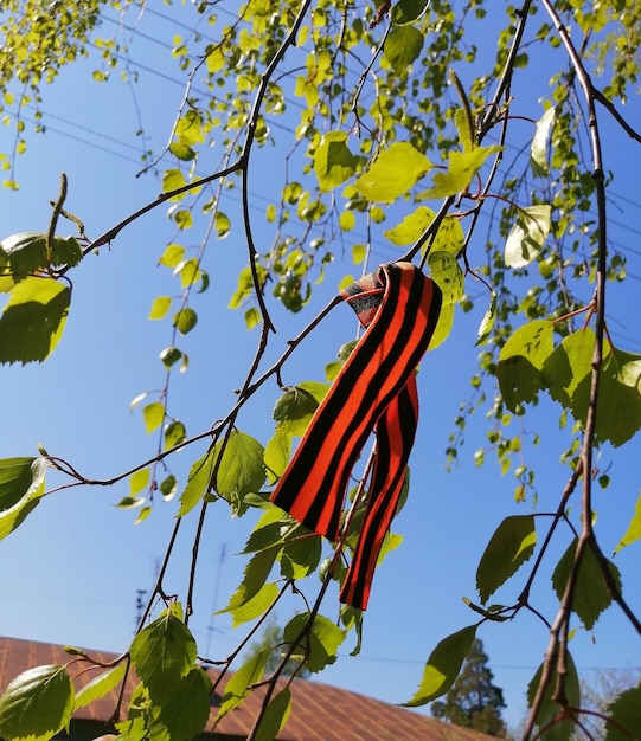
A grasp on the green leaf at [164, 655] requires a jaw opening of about 2.6 cm.
